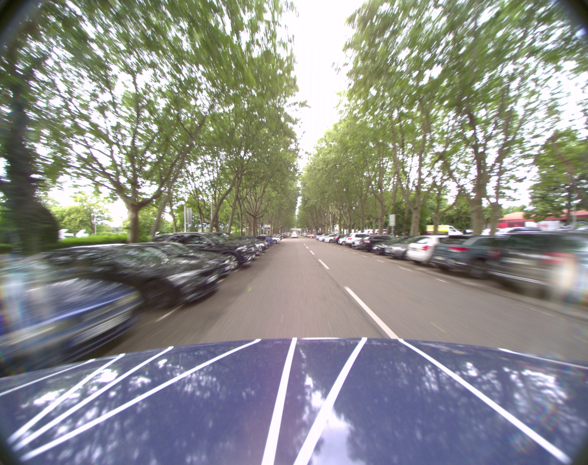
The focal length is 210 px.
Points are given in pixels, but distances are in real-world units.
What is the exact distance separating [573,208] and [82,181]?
60.5m

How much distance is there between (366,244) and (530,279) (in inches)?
475

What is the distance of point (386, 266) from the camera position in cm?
1041

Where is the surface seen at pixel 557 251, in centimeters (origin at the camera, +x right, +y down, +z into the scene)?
(588, 37, 463)

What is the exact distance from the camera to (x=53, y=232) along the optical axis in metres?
13.6

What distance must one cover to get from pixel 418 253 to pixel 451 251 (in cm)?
238

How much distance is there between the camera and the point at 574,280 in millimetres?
4441

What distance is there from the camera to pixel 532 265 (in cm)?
498

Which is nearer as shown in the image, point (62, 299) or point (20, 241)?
point (62, 299)

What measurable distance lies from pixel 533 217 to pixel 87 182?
60.0 metres

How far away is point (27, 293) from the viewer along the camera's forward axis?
289cm

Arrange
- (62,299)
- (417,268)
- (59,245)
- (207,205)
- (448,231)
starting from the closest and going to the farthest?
(62,299) < (417,268) < (59,245) < (448,231) < (207,205)

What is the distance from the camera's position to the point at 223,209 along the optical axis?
139ft

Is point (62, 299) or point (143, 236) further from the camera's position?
point (143, 236)

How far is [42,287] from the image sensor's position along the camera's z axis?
3184 millimetres

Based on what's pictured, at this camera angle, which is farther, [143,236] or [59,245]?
[143,236]

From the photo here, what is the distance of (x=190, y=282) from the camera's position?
14.9ft

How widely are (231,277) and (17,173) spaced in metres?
13.0

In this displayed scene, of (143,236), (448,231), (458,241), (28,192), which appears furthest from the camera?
(448,231)

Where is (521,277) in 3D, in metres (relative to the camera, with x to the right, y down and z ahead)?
(5.56, 1.05, 5.08)

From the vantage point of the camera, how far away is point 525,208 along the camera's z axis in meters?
33.2

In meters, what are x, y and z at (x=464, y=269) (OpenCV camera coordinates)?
(5.72, 1.18, 6.99)

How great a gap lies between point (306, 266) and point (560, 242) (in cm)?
795
